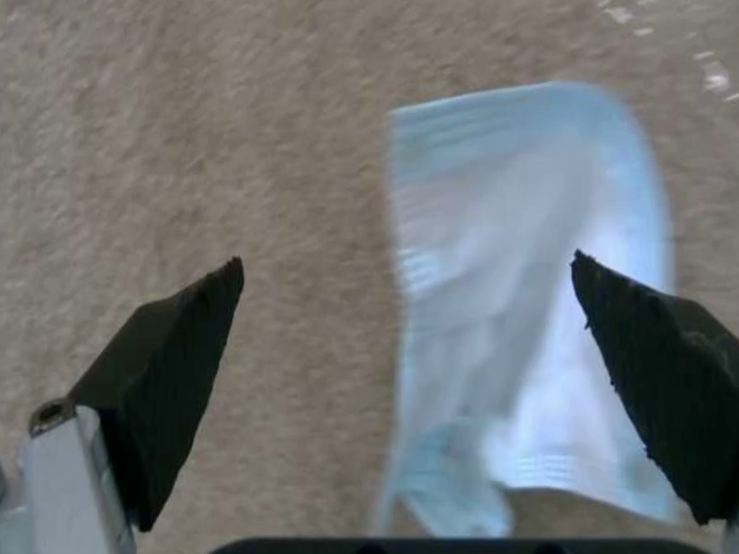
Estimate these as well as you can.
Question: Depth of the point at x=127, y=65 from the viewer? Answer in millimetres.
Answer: Approximately 172 millimetres.

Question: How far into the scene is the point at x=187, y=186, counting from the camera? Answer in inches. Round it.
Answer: Roughly 7 inches from the viewpoint.

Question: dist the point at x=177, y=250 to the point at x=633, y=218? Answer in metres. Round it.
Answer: I'd say 0.18 metres.

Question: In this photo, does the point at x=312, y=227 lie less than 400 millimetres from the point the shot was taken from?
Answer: Yes.

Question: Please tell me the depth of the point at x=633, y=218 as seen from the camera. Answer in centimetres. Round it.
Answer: About 16 centimetres from the camera.

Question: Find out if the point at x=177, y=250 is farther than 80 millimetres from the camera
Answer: Yes.

